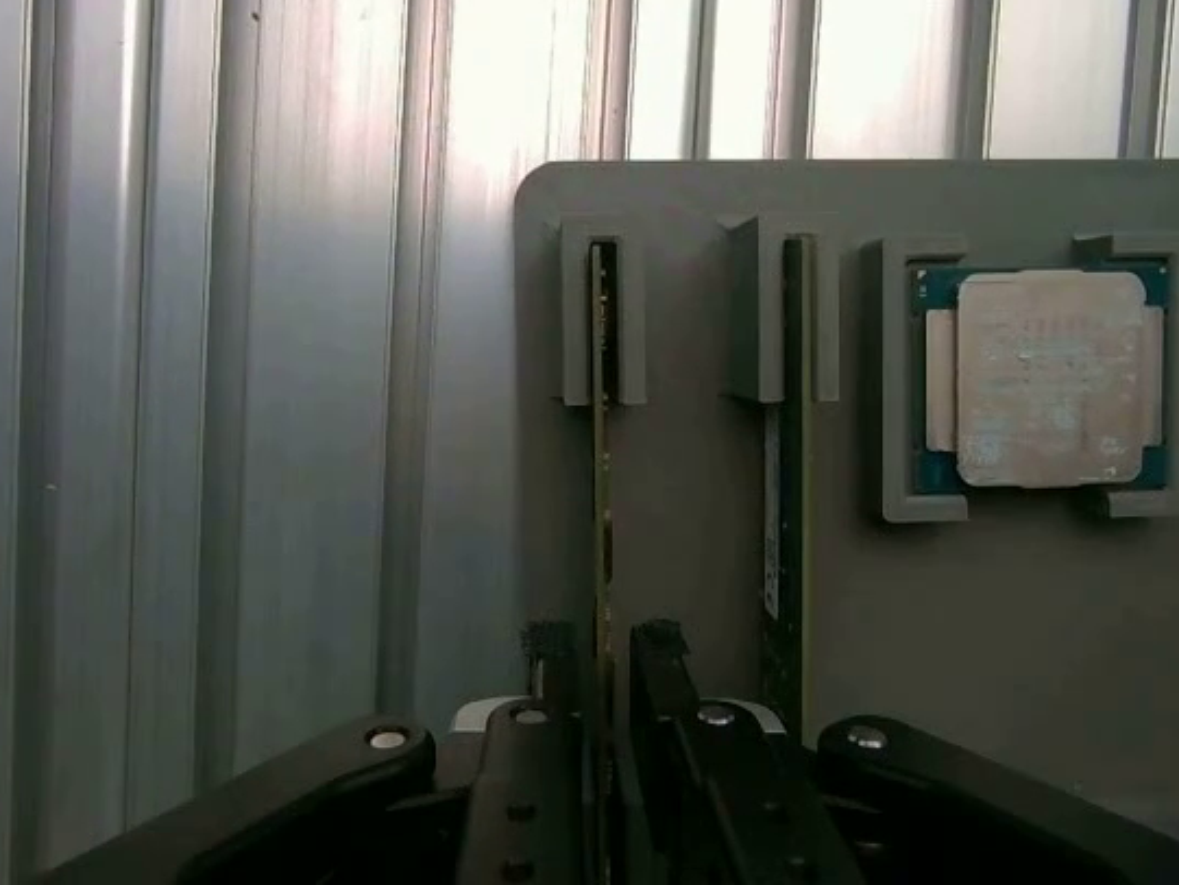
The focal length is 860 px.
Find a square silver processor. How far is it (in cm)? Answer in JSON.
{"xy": [1055, 389], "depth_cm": 17.0}
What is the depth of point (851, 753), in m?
0.094
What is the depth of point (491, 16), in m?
0.185
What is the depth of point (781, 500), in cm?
16.9
